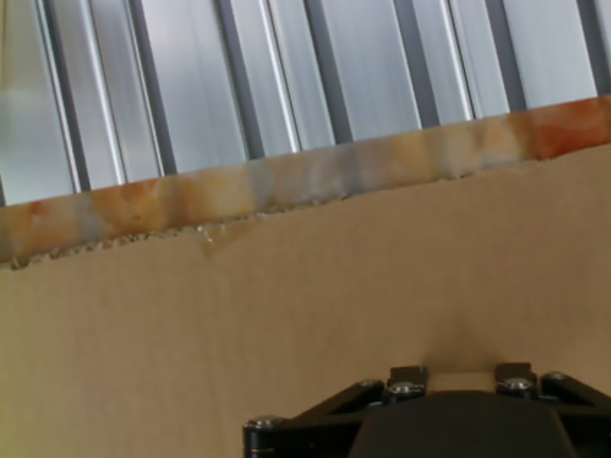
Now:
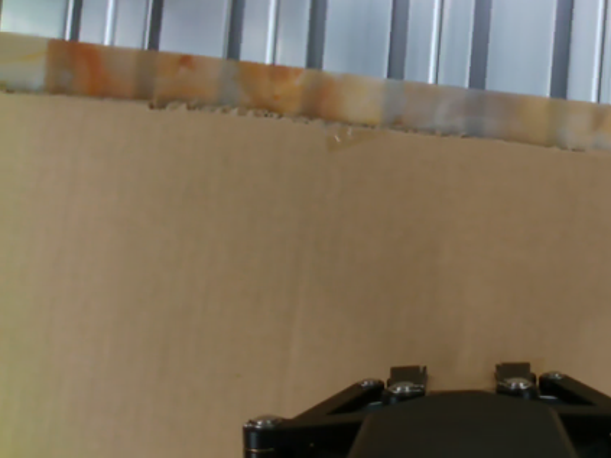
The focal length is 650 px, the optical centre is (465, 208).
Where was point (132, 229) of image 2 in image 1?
[33, 399]
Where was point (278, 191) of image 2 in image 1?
[167, 315]
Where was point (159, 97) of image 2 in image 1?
[19, 255]
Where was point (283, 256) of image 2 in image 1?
[194, 380]
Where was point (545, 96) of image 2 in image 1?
[416, 128]
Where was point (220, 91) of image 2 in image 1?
[79, 228]
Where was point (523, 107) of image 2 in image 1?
[397, 147]
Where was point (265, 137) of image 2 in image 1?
[137, 263]
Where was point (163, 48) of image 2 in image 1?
[10, 201]
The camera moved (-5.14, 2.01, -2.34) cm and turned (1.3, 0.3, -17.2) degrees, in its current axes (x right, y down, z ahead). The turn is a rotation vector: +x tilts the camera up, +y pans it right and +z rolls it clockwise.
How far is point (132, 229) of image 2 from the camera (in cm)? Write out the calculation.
In image 1: (33, 399)
Lens distortion: small
With the camera's turn undone = (33, 399) rotated by (-1.3, -0.3, 17.2) degrees = (-14, 277)
Parallax in x = -14 − 132 = -146 px
Pixels from centre = -14 − 465 = -479 px
Depth = (focal length × move right − pixels from centre × move ahead) ÷ parallax = (650 × (-5.14) − (-479) × (-2.34)) ÷ (-146) = (-3341 − 1120.86) ÷ (-146) = -4461.86 ÷ (-146) = 30.6 cm
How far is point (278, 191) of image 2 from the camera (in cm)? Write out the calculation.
In image 1: (167, 315)
Lens distortion: small
With the camera's turn undone = (167, 315) rotated by (-1.3, -0.3, 17.2) degrees = (142, 236)
Parallax in x = 142 − 278 = -136 px
Pixels from centre = 142 − 465 = -323 px
Depth = (focal length × move right − pixels from centre × move ahead) ÷ parallax = (650 × (-5.14) − (-323) × (-2.34)) ÷ (-136) = (-3341 − 755.82) ÷ (-136) = -4096.82 ÷ (-136) = 30.1 cm
